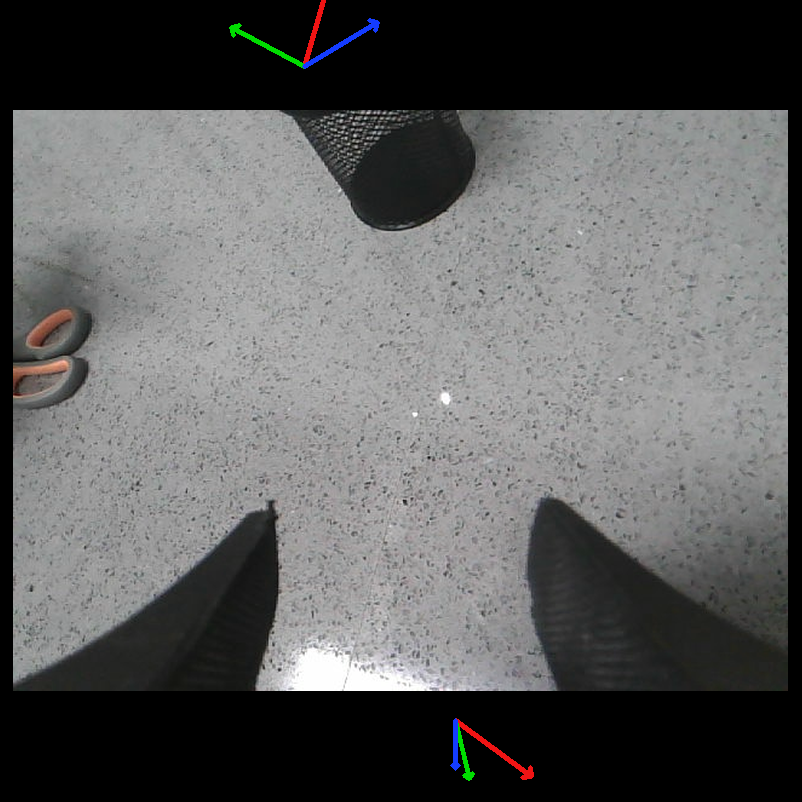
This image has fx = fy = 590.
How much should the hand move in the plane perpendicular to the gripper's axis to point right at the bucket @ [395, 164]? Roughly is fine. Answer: 0cm left / 7cm up.
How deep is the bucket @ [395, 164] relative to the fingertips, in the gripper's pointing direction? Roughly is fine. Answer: ~24cm.
